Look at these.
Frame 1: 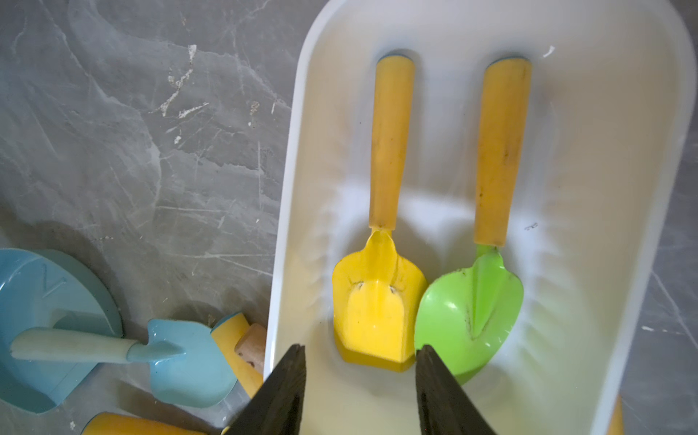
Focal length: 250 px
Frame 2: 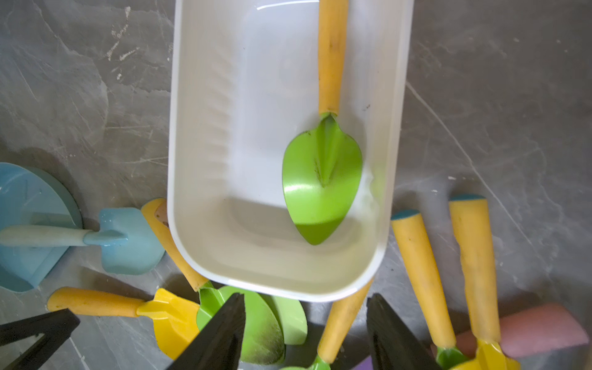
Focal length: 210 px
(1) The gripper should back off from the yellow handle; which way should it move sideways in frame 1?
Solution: left
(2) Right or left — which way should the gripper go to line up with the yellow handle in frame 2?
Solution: right
